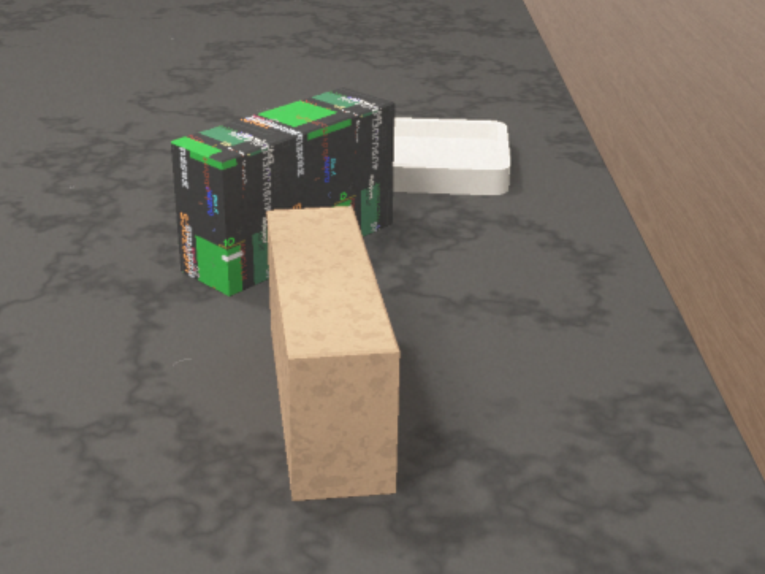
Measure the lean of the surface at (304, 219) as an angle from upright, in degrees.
approximately 90°

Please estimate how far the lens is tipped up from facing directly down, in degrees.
approximately 62°

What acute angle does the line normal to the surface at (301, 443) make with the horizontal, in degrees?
approximately 0°

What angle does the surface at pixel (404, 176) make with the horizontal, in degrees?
approximately 90°

